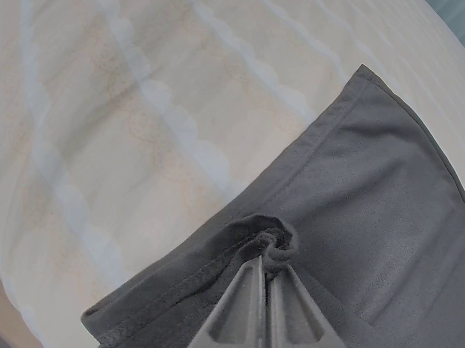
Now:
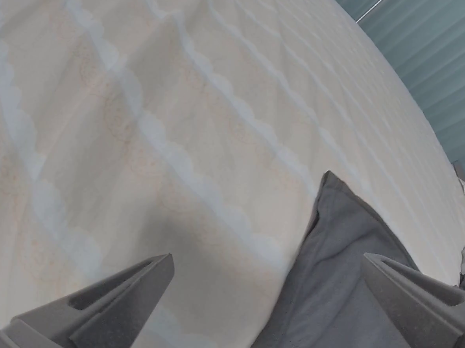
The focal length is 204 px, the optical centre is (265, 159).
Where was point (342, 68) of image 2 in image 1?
[386, 9]
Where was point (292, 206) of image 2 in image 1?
[320, 78]
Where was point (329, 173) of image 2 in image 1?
[362, 66]
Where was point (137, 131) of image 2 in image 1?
[192, 10]
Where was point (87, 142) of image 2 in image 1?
[156, 6]
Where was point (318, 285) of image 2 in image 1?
[344, 149]
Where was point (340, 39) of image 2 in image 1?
out of view
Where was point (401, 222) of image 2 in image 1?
[451, 152]
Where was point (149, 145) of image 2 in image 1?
[200, 18]
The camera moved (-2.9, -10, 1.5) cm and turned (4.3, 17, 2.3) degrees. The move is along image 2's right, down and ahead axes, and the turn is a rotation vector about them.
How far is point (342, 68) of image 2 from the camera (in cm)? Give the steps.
In image 1: (386, 9)
Lens distortion: too large to triangulate
Depth ≈ 38.3 cm
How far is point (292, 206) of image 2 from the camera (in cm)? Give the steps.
In image 1: (320, 78)
Lens distortion: too large to triangulate
Depth ≈ 17.0 cm
